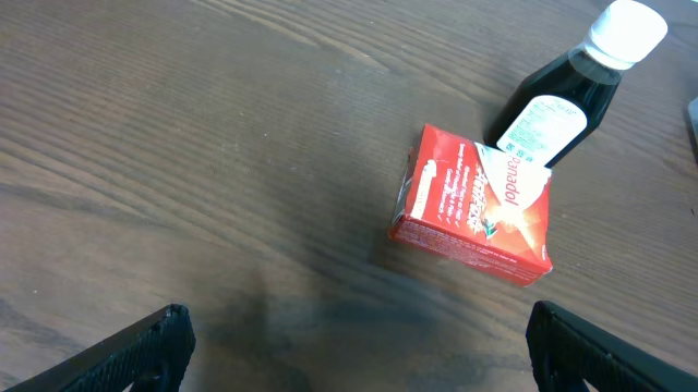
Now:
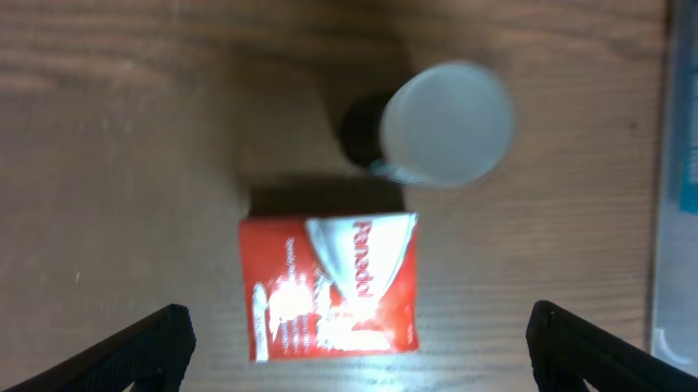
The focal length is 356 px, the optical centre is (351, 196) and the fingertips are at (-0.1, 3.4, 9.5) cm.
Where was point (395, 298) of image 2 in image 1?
[535, 216]
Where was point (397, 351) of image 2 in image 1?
[531, 261]
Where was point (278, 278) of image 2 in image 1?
[449, 161]
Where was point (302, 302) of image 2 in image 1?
[462, 184]
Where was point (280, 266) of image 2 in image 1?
[453, 155]
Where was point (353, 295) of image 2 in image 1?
[503, 198]
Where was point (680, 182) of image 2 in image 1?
out of view
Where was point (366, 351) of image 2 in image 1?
[504, 252]
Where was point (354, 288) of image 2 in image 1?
[504, 193]
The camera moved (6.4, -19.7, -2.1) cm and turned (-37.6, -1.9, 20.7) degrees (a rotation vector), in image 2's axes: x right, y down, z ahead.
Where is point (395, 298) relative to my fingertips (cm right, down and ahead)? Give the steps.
Same point in image 1: (535, 216)
Lens distortion: small
Corrected for the turn = (535, 216) rotated by (37.6, 1.9, -20.7) degrees = (550, -147)
Disparity in y = -147 - 298 = -445 px
Pixels from centre = -147 - 196 = -343 px
Depth = (focal length * move down - pixels from centre * move ahead) / disparity = (356 * (-19.7) - (-343) * (-2.1)) / (-445) = (-7013.2 - 720.3) / (-445) = -7733.5 / (-445) = 17.4 cm
Right of the camera = (x - centre x) * depth / focal length = (395 - 351) * 17.4 / 356 = 2.2 cm
Down from the camera = (y - centre y) * depth / focal length = (298 - 196) * 17.4 / 356 = 5.0 cm
Offset = (right, down, depth) - fingertips = (2.2, 5.0, 17.4) - (-0.1, 3.4, 9.5) = (2.3, 1.6, 7.9) cm
If I closed now, would that point be between the fingertips? no
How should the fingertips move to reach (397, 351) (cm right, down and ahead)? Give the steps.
Same point in image 1: (531, 261)
Lens distortion: small
Corrected for the turn = (531, 261) rotated by (37.6, 1.9, -20.7) degrees = (545, -74)
Disparity in y = -74 - 351 = -425 px
Pixels from centre = -74 - 196 = -270 px
Depth = (focal length * move down - pixels from centre * move ahead) / disparity = (356 * (-19.7) - (-270) * (-2.1)) / (-425) = (-7013.2 - 567) / (-425) = -7580.2 / (-425) = 17.8 cm
Right of the camera = (x - centre x) * depth / focal length = (397 - 351) * 17.8 / 356 = 2.3 cm
Down from the camera = (y - centre y) * depth / focal length = (351 - 196) * 17.8 / 356 = 7.8 cm
Offset = (right, down, depth) - fingertips = (2.3, 7.8, 17.8) - (-0.1, 3.4, 9.5) = (2.4, 4.4, 8.3) cm
If I closed now, would that point be between the fingertips? no
